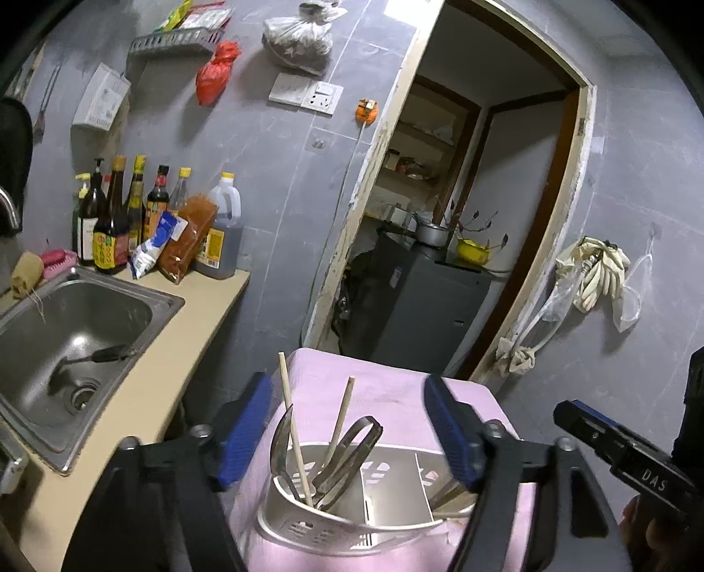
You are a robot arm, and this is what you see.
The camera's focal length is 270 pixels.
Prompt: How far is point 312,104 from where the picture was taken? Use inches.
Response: 20.8 in.

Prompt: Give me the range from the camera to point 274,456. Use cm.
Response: 13.9 cm.

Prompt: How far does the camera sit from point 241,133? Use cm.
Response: 54.4 cm.

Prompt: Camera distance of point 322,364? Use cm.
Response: 47.5 cm.

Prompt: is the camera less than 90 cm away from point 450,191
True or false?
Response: False.

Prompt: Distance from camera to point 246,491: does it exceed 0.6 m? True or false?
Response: False.

